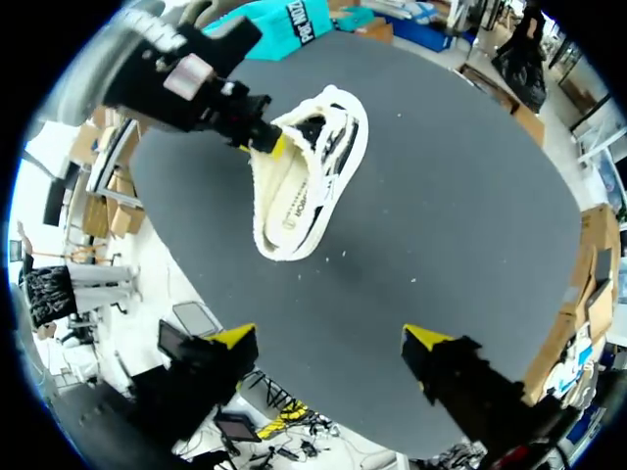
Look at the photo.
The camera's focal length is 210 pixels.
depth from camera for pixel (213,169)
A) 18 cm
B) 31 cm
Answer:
B
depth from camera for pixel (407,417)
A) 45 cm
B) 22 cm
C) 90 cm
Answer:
B
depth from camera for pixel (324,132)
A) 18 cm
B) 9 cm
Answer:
A
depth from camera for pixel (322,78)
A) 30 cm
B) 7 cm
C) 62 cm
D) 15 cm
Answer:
A
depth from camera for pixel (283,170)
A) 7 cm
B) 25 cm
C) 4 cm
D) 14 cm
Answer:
B
